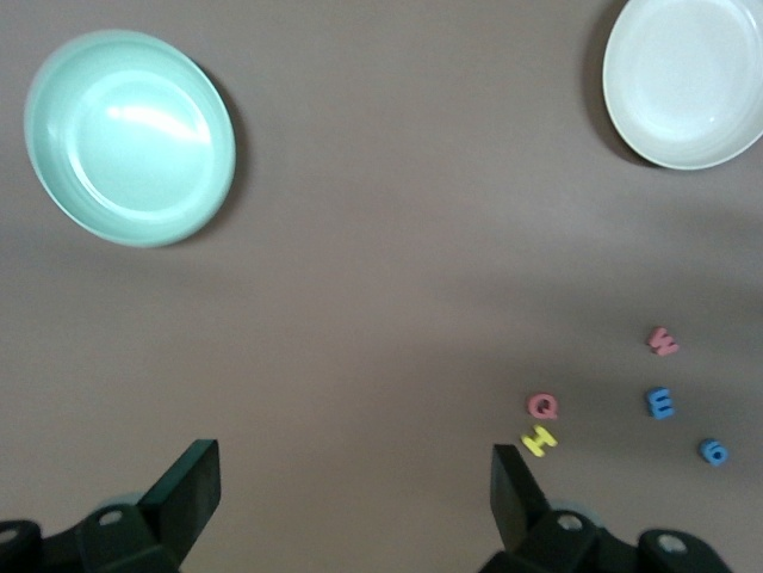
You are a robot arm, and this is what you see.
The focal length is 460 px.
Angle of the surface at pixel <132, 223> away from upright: 63 deg
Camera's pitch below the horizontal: 78 deg
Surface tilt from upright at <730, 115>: 78 deg
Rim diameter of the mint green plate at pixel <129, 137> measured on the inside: 7.5 inches
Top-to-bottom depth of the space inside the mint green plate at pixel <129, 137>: 0.8 inches
